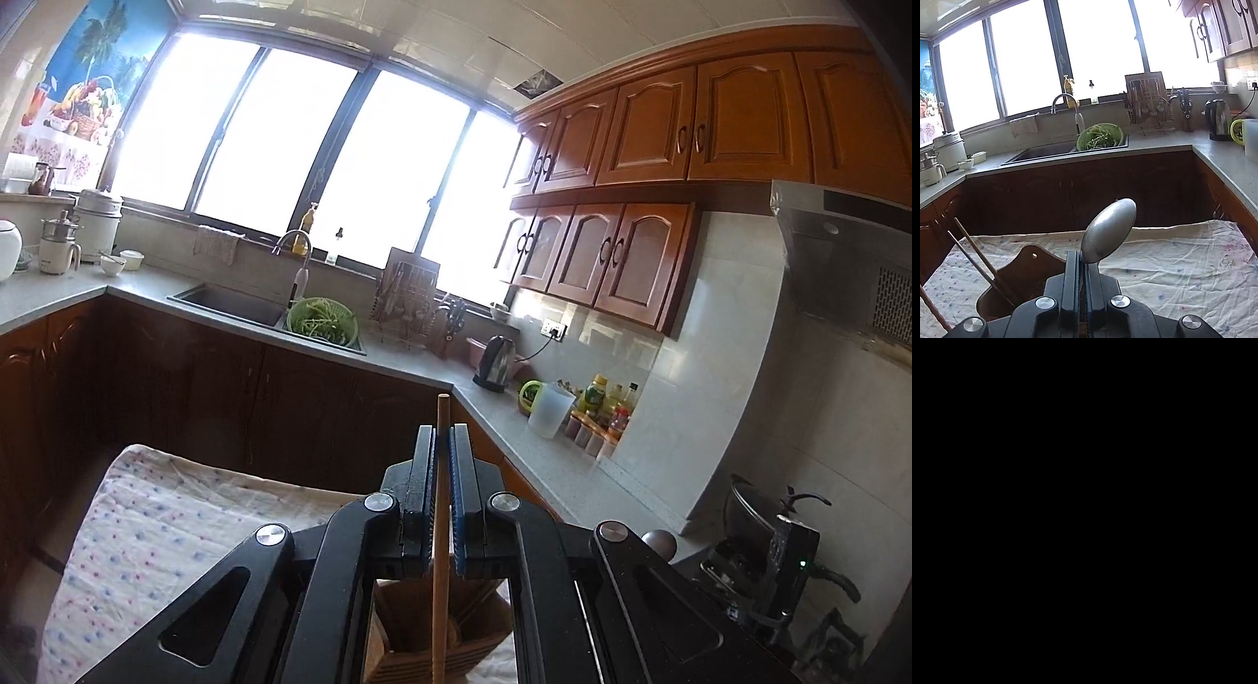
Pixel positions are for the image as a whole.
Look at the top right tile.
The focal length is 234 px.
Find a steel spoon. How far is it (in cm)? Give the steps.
Pixel: (1108, 231)
Endpoints: (1081, 257), (1135, 203)
Span in the image = √((1135 - 1081)² + (257 - 203)²) = 76 px
Actual span ≈ 3.7 cm
Depth = focal length × actual span / span in the image = 234 × 3.7 / 76 = 11.4 cm
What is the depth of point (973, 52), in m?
1.800
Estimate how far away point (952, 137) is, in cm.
165.0
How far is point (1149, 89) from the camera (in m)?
1.354
